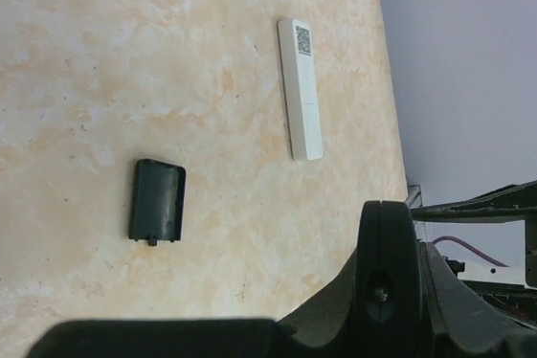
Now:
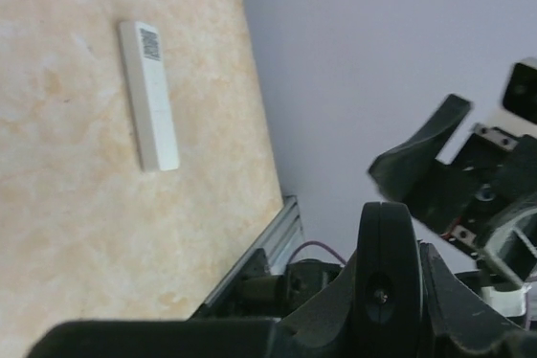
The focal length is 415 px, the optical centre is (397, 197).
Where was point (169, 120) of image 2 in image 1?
[316, 112]
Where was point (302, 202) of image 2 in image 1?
[425, 191]
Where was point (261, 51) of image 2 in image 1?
[394, 42]
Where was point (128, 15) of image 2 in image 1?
[286, 14]
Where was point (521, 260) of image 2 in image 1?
moved
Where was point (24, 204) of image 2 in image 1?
[205, 188]
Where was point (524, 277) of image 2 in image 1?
moved
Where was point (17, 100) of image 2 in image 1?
[203, 96]
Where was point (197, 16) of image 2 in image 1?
[340, 11]
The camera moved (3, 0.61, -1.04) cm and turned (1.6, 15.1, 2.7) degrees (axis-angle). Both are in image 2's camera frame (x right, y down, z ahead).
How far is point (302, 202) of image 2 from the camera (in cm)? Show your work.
Same point in image 1: (425, 191)
Lens distortion: small
With the camera's turn undone = (425, 191) rotated by (-1.6, -15.1, -2.7) degrees = (315, 204)
Parallax in x = 315 - 302 = 13 px
Pixels from centre = 315 - 397 = -82 px
Depth = (focal length * move right - pixels from centre * move ahead) / parallax = (415 * 3 - (-82) * (-1.04)) / 13 = (1245 - 85.28) / 13 = 1159.72 / 13 = 89.2 cm
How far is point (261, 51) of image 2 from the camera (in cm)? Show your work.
Same point in image 1: (394, 42)
Lens distortion: small
With the camera's turn undone = (394, 42) rotated by (-1.6, -15.1, -2.7) degrees = (275, 52)
Parallax in x = 275 - 261 = 14 px
Pixels from centre = 275 - 397 = -122 px
Depth = (focal length * move right - pixels from centre * move ahead) / parallax = (415 * 3 - (-122) * (-1.04)) / 14 = (1245 - 126.88) / 14 = 1118.12 / 14 = 79.9 cm
